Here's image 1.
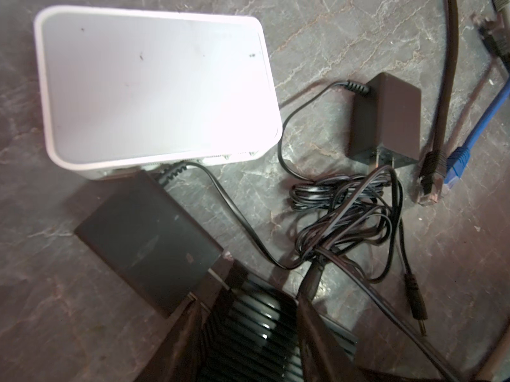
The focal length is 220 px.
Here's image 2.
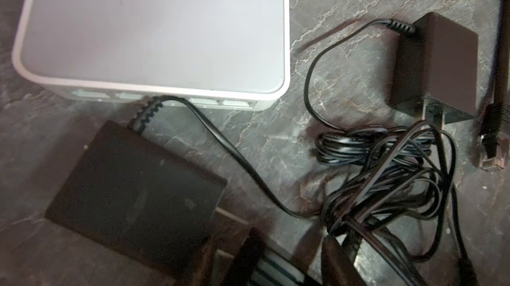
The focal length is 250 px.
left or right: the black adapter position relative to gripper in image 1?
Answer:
right
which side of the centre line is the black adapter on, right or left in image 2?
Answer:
right
